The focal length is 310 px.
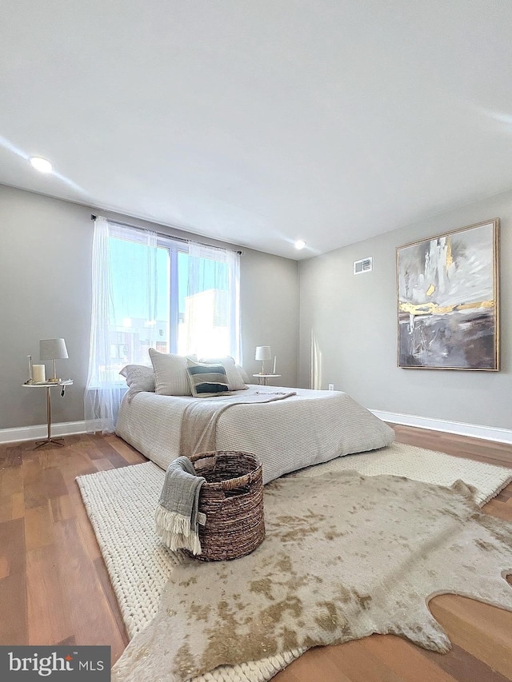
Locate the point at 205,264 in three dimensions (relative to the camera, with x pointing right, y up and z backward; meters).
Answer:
(-0.71, 1.07, -4.36)

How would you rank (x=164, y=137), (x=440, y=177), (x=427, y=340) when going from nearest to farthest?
(x=164, y=137) → (x=440, y=177) → (x=427, y=340)

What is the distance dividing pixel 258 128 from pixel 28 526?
2834 millimetres

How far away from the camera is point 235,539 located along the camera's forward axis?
126 centimetres

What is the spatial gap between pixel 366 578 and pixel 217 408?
1245 mm

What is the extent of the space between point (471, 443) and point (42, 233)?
4863mm

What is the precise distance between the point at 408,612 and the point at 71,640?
1.03m

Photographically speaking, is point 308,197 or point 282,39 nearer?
point 282,39

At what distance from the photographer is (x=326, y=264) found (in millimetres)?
5082

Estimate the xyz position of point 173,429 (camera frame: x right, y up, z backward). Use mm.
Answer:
(-625, -670, -2367)

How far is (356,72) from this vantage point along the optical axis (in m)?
1.85

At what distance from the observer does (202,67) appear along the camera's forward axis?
1830 mm

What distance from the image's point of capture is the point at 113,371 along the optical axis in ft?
11.7

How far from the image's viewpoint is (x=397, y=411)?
4.07 metres

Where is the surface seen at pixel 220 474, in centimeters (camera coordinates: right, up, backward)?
(-19, -71, -167)

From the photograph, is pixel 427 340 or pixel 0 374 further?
pixel 427 340

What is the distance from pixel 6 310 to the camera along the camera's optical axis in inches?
122

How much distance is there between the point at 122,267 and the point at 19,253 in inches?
38.1

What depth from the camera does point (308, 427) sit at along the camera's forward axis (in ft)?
7.59

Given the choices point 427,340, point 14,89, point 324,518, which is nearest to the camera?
point 324,518

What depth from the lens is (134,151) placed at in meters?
2.56

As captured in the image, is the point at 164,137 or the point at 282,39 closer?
the point at 282,39

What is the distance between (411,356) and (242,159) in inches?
116
